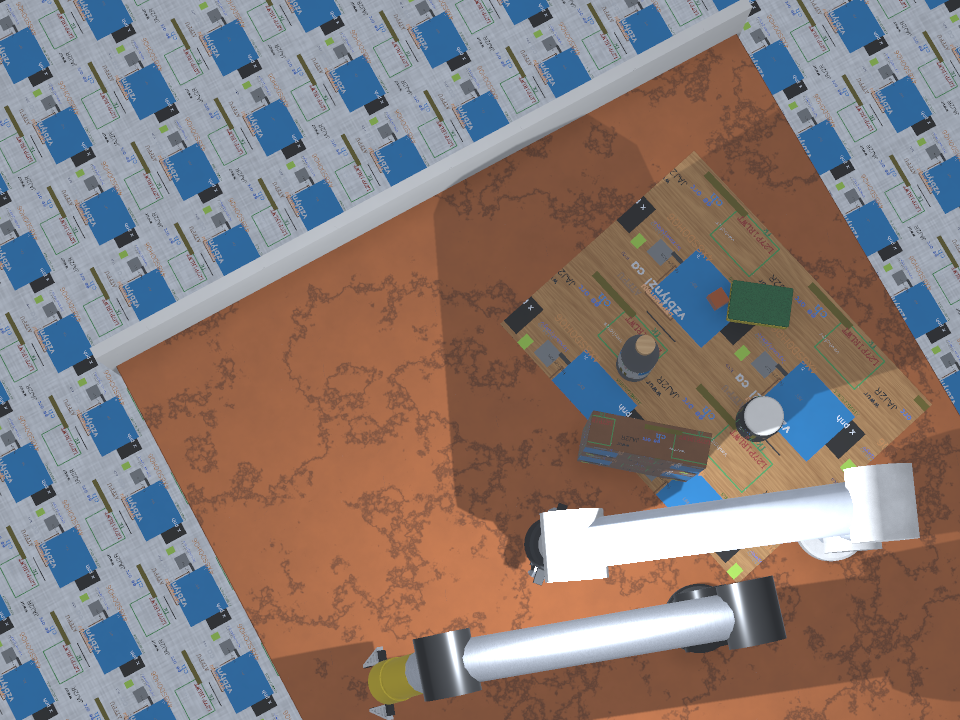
1. Not the pixel distance, the real one: how far is the sponge @ (759, 304) from the block @ (718, 298)? I need it in cm.
7 centimeters.
2. What's the camera's distance to the spot at (745, 311)? I need it in cm.
320 centimeters.
3. What's the range from the camera to the sponge @ (759, 304)? I need it in cm.
320 centimeters.
4. Let me know whether the jar @ (759, 419) is farther from the camera than 500 centimeters. Reply YES or NO.
NO.
5. I'm checking: the spot at (609, 662) further than 400 centimeters from the camera? Reply YES or NO.
NO.
6. Tell me the distance from the camera to the block @ (718, 298). I need it in cm.
320 centimeters.
7. Tell me the distance from the viewpoint to the bottle @ (637, 358). I need it in cm.
304 centimeters.
8. Estimate the camera's range to the spot at (618, 268). I need it in cm.
324 centimeters.
